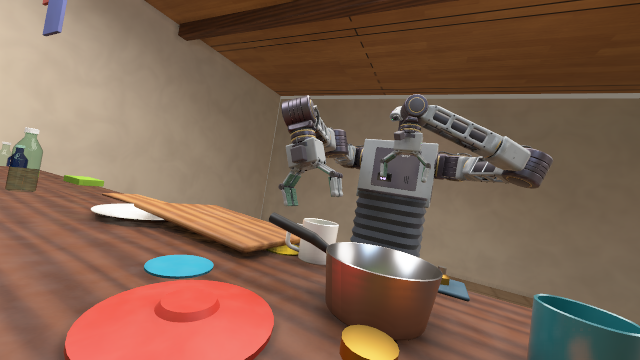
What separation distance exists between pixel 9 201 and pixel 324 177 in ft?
15.01

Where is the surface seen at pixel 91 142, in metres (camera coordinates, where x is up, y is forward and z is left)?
(0.406, 2.719, 2.475)

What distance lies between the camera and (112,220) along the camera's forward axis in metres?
0.68

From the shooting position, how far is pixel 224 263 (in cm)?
50.3

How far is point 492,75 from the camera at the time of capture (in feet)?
11.08

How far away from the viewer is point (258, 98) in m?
4.97

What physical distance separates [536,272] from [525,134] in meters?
2.04

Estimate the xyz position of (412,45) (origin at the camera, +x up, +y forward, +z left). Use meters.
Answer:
(1.612, 3.009, -1.108)

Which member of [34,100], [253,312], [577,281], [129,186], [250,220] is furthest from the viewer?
[577,281]

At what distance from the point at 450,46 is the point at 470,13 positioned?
1.788ft

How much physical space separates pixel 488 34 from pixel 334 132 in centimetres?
270.7

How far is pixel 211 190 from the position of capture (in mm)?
4247

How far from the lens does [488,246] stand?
390.6 centimetres

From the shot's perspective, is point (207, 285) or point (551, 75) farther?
point (551, 75)

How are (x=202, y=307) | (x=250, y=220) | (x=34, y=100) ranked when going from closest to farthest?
(x=202, y=307)
(x=250, y=220)
(x=34, y=100)

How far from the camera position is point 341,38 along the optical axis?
3099mm

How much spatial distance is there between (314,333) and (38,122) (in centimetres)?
339.9

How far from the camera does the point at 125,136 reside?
9.841 feet

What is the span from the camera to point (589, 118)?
3546 millimetres

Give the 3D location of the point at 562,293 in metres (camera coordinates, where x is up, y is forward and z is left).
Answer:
(-1.583, 3.502, -3.382)

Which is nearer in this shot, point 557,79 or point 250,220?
point 250,220

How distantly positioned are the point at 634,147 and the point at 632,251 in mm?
1366

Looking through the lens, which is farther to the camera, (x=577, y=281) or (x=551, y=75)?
(x=577, y=281)
